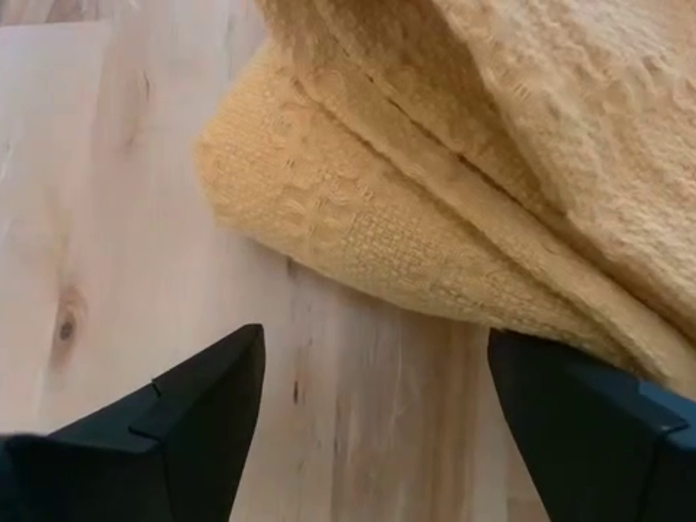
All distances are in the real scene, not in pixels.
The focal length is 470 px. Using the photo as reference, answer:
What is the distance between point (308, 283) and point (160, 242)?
0.154ft

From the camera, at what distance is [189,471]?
64 millimetres

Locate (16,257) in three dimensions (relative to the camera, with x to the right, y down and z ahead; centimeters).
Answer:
(-10.5, -0.1, 14.5)

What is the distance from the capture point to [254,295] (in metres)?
0.135

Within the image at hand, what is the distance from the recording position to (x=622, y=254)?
0.323 ft

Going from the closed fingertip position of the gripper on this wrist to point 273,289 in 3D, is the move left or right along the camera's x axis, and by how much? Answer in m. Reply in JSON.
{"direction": "left", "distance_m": 0.029}

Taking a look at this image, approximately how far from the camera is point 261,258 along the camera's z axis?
0.455 feet

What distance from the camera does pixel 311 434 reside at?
0.403ft

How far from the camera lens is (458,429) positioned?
118 mm

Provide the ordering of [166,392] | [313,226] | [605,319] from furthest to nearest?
[313,226]
[605,319]
[166,392]

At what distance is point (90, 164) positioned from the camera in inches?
5.94

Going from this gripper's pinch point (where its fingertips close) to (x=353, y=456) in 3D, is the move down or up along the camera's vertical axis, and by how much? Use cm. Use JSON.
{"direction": "down", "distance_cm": 3.0}

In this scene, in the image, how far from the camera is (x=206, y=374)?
0.244ft

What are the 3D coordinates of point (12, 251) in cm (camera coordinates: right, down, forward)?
(-10.7, -0.3, 14.6)

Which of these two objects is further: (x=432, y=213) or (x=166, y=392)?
(x=432, y=213)

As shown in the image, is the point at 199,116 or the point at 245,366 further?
the point at 199,116

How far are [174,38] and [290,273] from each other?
0.308 ft

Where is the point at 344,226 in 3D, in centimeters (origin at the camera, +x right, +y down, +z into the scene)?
(-0.1, -0.9, 11.9)

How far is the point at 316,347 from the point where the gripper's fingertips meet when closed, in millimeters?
27

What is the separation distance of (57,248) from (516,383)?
5.42 inches

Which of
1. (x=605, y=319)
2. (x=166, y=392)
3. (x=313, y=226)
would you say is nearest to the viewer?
(x=166, y=392)

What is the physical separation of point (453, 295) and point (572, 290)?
0.025 meters

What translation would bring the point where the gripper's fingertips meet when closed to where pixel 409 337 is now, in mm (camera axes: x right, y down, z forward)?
(10, 1, 20)

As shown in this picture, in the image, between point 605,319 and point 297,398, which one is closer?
point 605,319

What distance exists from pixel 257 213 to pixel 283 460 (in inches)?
2.58

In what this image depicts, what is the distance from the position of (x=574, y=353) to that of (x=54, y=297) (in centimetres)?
14.2

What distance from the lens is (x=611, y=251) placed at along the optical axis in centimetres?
9.9
